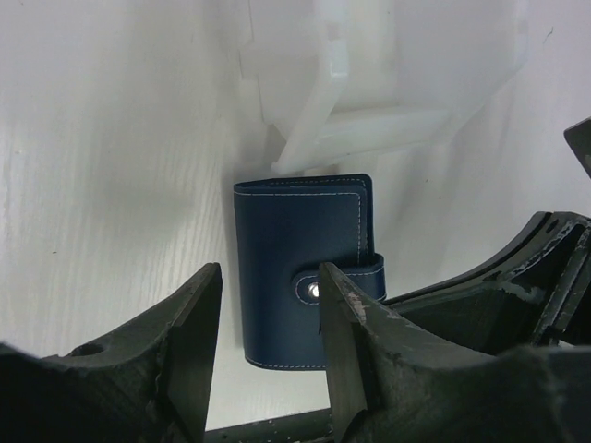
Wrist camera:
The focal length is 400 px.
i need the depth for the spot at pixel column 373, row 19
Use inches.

10

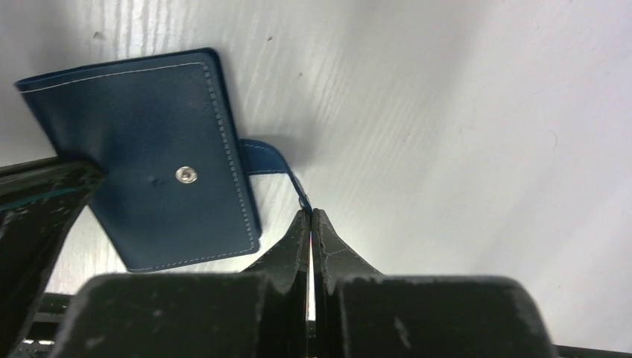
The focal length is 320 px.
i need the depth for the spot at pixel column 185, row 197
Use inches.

6

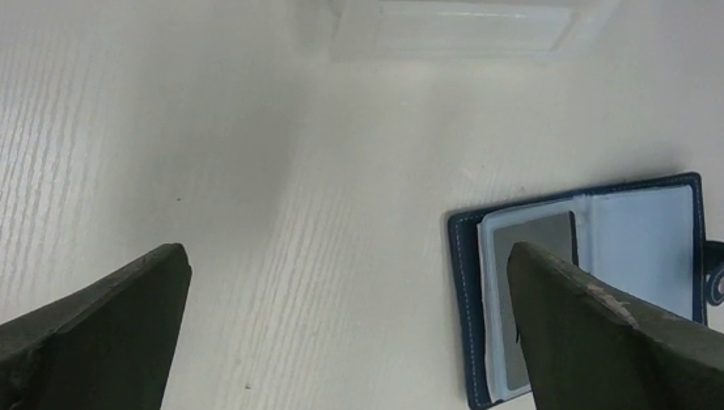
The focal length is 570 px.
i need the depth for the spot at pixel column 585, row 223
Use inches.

12

